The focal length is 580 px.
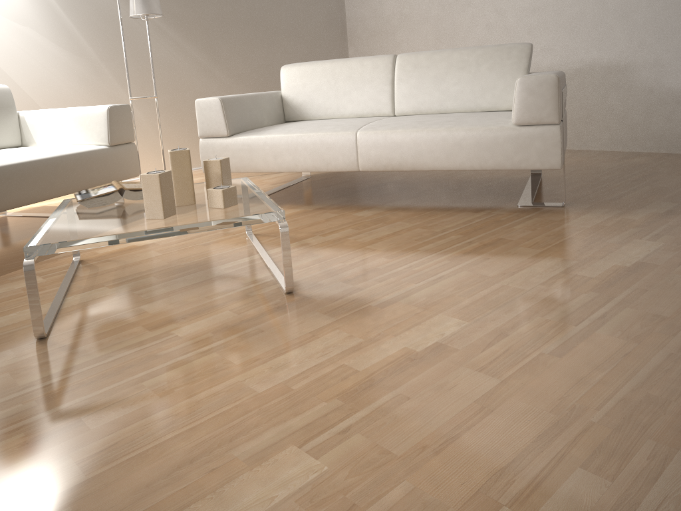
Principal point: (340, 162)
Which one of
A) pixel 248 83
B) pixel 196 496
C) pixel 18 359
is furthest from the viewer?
pixel 248 83

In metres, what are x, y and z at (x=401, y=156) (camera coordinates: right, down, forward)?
(0.27, -0.03, 2.62)

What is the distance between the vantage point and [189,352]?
54.9 inches

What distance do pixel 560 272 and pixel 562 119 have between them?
101 cm

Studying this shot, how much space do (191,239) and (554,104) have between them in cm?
159

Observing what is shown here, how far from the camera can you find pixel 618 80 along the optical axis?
12.7 ft

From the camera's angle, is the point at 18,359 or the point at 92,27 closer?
the point at 18,359

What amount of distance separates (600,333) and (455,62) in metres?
2.01

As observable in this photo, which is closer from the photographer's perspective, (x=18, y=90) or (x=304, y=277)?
(x=304, y=277)

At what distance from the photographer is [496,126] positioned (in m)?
2.46

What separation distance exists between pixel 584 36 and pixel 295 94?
205 cm

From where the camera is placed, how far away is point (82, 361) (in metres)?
1.39

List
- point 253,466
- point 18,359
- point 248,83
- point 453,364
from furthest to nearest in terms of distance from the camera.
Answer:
point 248,83, point 18,359, point 453,364, point 253,466

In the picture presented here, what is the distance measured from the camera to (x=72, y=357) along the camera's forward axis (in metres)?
1.42

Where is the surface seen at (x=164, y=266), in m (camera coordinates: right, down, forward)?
(-0.64, 0.38, 2.11)

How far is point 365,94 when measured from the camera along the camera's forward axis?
10.8ft

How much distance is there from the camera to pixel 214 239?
7.96 ft

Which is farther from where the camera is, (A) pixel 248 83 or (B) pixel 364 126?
(A) pixel 248 83

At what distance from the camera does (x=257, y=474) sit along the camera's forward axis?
941mm

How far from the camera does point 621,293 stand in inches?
61.2

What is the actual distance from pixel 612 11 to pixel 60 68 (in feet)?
12.1

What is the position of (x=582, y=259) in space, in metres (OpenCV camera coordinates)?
(0.76, 0.31, 1.84)

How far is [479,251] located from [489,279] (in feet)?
0.92
